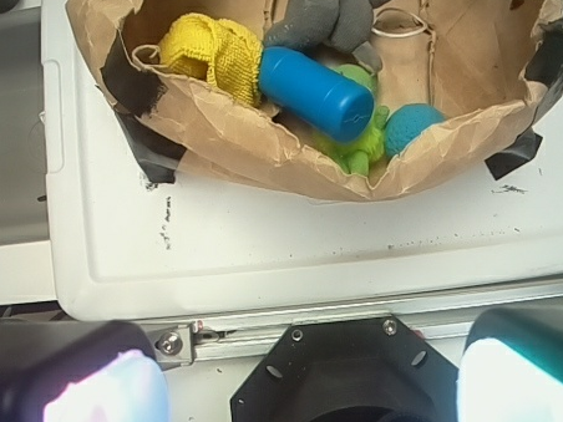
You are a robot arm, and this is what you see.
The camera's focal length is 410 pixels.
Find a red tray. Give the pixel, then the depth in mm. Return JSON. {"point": null, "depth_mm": null}
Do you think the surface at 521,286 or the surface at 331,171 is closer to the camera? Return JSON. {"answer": "surface at 331,171"}
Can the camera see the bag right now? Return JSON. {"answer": true}
